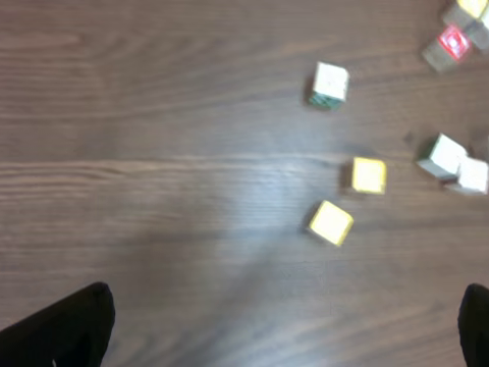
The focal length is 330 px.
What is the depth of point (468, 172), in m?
0.33
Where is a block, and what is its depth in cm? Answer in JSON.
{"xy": [331, 223], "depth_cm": 30.2}
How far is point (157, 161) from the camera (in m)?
0.31
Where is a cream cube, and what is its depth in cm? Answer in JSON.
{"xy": [444, 153], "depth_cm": 32.8}
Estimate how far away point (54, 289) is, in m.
0.29
